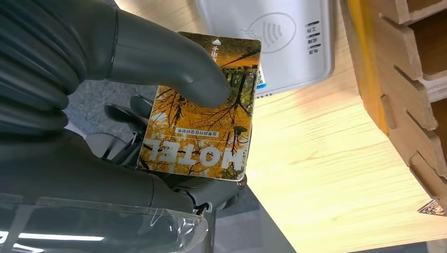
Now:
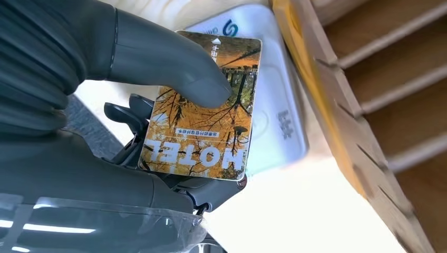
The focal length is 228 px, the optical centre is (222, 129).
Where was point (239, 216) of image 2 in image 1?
[256, 139]
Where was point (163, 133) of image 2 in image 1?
moved
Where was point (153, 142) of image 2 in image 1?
moved
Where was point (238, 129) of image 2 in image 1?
moved
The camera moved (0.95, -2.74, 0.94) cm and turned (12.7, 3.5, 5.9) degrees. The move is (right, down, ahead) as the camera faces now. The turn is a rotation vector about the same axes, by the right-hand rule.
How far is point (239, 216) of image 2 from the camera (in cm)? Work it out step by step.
Match in image 1: (256, 139)
Lens distortion: small
Corrected for the turn = (256, 139) rotated by (-12.7, -3.5, -5.9) degrees = (246, 188)
Parallax in y = 188 - 216 = -28 px
Pixels from centre = 188 - 129 = 59 px
Depth = (focal length × move down - pixels from centre × move ahead) / parallax = (228 × (-2.74) - 59 × 0.94) / (-28) = (-624.72 - 55.46) / (-28) = -680.18 / (-28) = 24.3 cm
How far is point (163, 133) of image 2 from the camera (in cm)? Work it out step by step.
Match in image 1: it moved, so can't triangulate
Depth ≈ 11.8 cm
